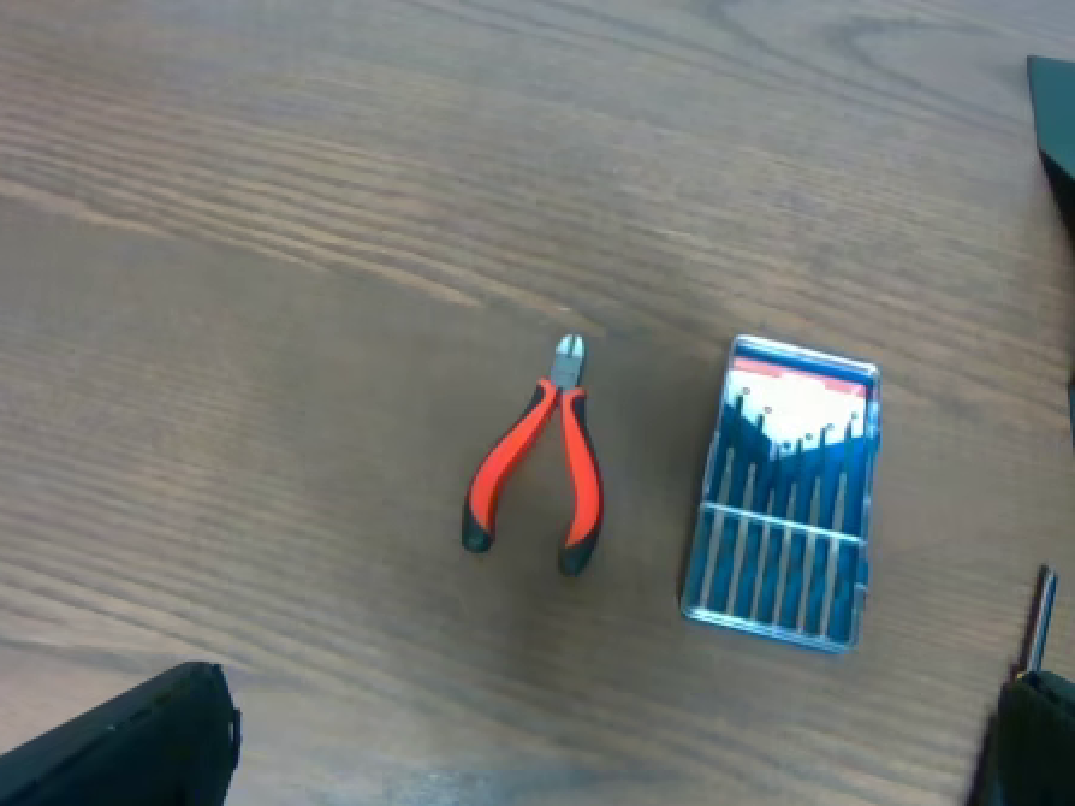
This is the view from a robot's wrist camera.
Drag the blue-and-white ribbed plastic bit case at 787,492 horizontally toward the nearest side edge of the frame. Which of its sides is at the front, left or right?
Right
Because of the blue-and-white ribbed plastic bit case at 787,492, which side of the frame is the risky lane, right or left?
Right
